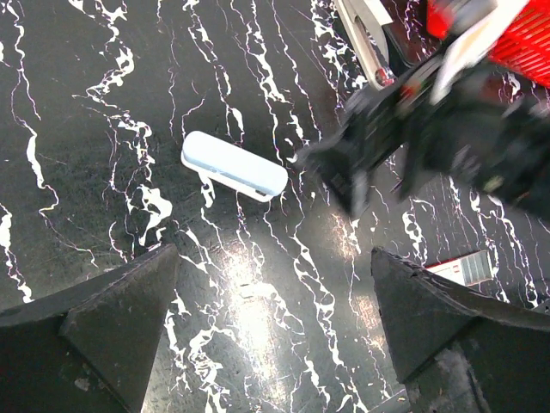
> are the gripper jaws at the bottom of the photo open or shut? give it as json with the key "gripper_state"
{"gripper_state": "open"}
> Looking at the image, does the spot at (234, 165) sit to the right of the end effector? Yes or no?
no
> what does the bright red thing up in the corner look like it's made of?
it looks like it's made of plastic.
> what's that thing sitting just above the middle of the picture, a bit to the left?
it's a small pale, bluish-white oblong object with rounded ends.
